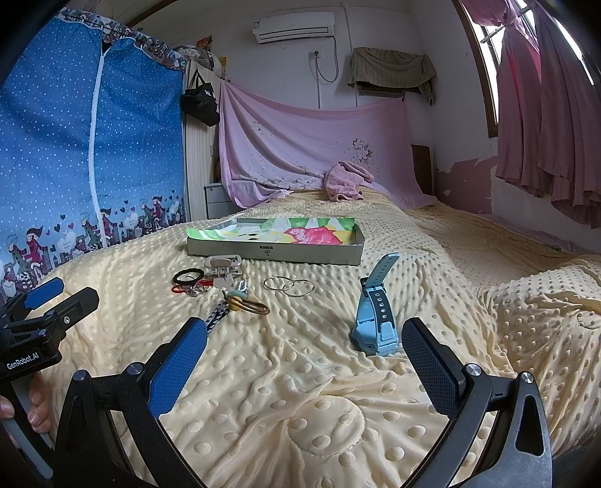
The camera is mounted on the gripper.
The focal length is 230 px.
[request] From the camera, how far is point (x=383, y=322)?
[reply] 20.3 cm
[request] Which of point (x=139, y=129) or point (x=317, y=58) is the shorter distance from the camera?
[reply] Point (x=139, y=129)
[request] How far into the scene is point (x=348, y=165), counting from the camera?
[reply] 161.8 cm
[request] Looking at this photo, what's the depth of point (x=286, y=295)?
[reply] 30.0 cm
[request] Find out if point (x=175, y=321) is farther than 50 cm from the camera
[reply] No
[request] Is point (x=233, y=380) less than 30 cm away from where the picture was taken?
[reply] Yes
